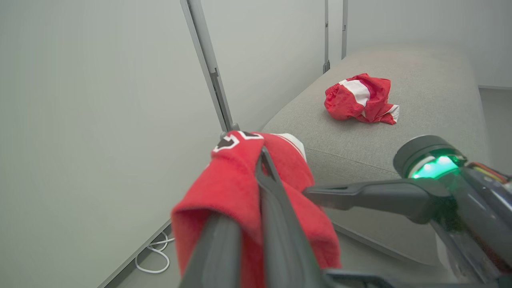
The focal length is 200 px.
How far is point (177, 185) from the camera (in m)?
0.731
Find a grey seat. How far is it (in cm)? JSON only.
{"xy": [351, 146], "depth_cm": 45.9}
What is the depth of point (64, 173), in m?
0.462
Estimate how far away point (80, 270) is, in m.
0.524
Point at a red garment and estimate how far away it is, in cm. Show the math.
Location: (356, 97)
Edges: (325, 94), (387, 99)
Apparent span = sqrt((387 - 325)^2 + (99 - 94)^2) = 62 px
Actual span: about 14.9 cm
Depth = focal length * actual span / apparent span = 200 * 14.9 / 62 = 48.1 cm
